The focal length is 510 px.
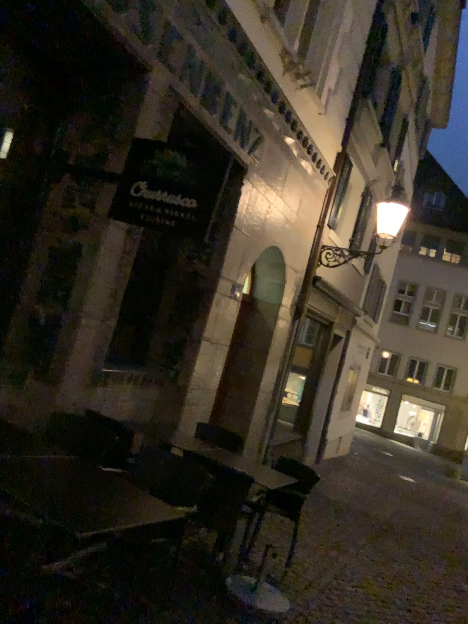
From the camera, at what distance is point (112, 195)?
140 inches

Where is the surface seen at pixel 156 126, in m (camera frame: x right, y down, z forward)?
(-0.59, -1.36, 3.92)

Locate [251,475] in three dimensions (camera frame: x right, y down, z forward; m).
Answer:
(0.13, 1.28, 3.86)

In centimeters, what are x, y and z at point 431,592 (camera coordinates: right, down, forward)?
(175, 253, 453)

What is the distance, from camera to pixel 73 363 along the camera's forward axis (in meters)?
3.76

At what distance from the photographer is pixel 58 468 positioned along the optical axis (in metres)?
2.29

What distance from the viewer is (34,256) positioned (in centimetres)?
379

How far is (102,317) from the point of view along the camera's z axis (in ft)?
12.8

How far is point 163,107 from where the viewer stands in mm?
3984

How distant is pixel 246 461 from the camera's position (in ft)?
13.9

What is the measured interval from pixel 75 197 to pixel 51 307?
2.71 feet

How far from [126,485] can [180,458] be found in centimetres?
82

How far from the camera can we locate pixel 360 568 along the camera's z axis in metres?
4.65

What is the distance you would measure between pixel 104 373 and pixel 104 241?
1.30 m

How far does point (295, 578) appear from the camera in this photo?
399 cm
